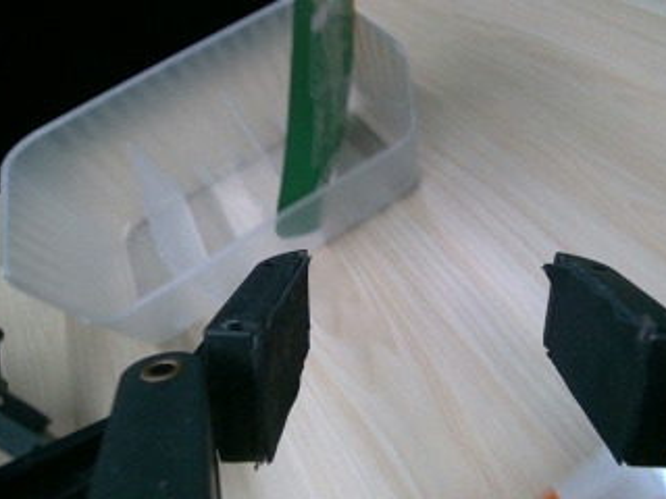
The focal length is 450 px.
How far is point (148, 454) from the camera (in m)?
0.05
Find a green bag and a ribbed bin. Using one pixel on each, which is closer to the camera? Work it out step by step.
Green bag: at (317, 104), depth ~ 22.5 cm
Ribbed bin: at (80, 167), depth ~ 31.4 cm
Depths: 22.5 < 31.4
Closer: green bag
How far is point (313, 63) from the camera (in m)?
0.21
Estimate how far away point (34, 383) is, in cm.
29.6
